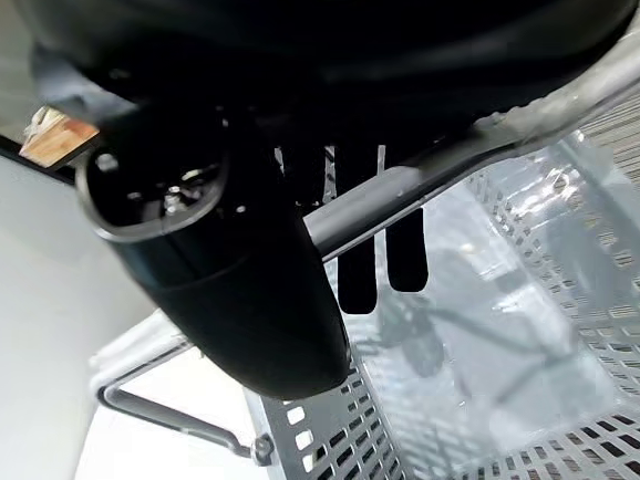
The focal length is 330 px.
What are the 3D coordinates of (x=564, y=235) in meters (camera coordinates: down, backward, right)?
(-0.004, -0.246, 0.183)

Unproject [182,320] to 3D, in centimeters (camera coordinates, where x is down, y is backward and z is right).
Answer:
(1.5, -6.4, -2.6)

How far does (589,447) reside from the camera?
0.773 feet

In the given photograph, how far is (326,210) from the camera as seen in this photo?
0.093 metres

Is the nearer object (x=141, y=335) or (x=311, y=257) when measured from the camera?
(x=311, y=257)

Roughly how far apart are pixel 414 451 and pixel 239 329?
1.178 feet

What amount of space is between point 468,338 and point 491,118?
0.325 m

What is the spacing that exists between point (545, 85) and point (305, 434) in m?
0.265

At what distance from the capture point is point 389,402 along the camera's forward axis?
371 mm

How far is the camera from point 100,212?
5.5cm

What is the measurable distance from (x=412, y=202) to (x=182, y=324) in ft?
0.202

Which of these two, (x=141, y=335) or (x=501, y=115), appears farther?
(x=141, y=335)

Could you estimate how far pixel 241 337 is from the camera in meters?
0.068

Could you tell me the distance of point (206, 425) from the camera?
0.638 feet

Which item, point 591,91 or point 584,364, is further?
point 584,364

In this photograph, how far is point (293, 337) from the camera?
0.072 m

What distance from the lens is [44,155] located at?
67.0 centimetres
